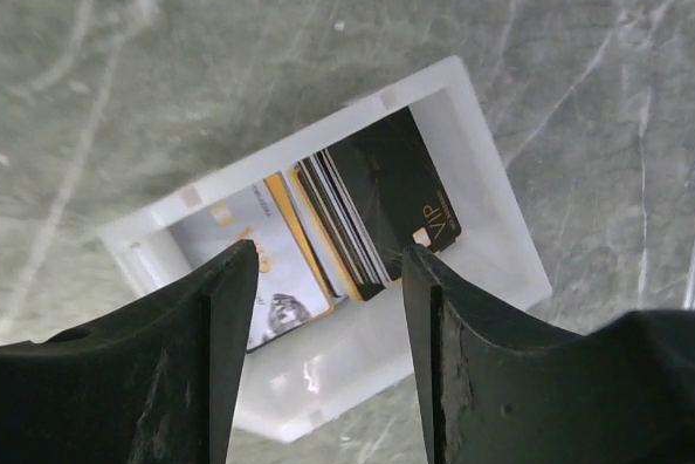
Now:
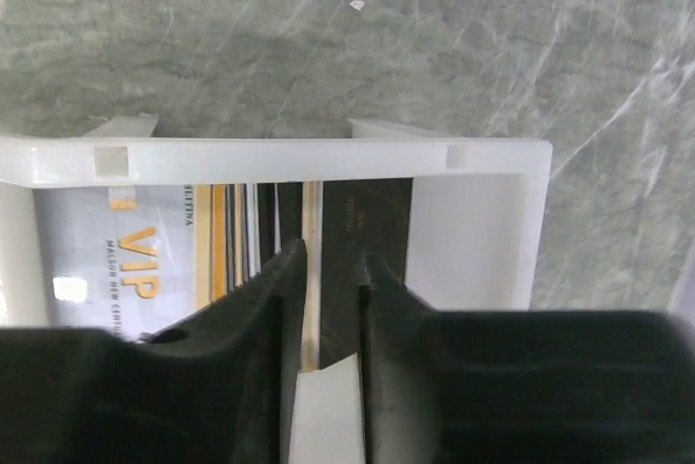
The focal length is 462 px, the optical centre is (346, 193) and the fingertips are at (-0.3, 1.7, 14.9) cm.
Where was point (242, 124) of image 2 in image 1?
[271, 128]
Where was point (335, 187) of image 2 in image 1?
[342, 147]
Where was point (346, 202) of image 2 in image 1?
[356, 154]
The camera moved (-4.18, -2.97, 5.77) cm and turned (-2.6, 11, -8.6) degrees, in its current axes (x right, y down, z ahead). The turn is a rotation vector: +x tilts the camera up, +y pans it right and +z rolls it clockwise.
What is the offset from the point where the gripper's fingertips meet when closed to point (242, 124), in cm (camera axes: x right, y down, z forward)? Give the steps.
Match in image 1: (271, 128)
Lens distortion: small
Corrected for the turn = (271, 128) rotated by (2.6, -11, 8.6) degrees = (188, 85)
Shift in x = 188 - 242 = -54 px
Pixels from centre = 188 - 346 = -158 px
Depth = (focal length * move right - pixels from centre * move ahead) / shift = (462 * (-4.18) - (-158) * 5.77) / (-54) = (-1931.16 - (-911.66)) / (-54) = -1019.5 / (-54) = 18.9 cm
Right of the camera = (x - centre x) * depth / focal length = (242 - 346) * 18.9 / 462 = -4.3 cm
Down from the camera = (y - centre y) * depth / focal length = (124 - 193) * 18.9 / 462 = -2.8 cm
Offset = (right, down, depth) - fingertips = (-4.3, -2.8, 18.9) - (-0.3, 1.7, 14.9) = (-4.0, -4.5, 4.0) cm
Between the fingers? no
